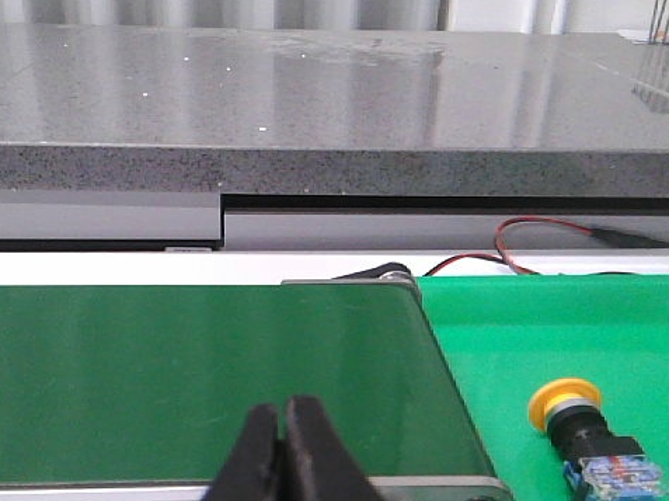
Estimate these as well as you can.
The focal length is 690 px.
> Estimate depth: the green tray located at (648, 337). Roughly is fine.
about 0.47 metres
> The gripper needs to line up with the green tray located at (648, 337); what side-to-side move does that take? Roughly is fine.
right 0.25 metres
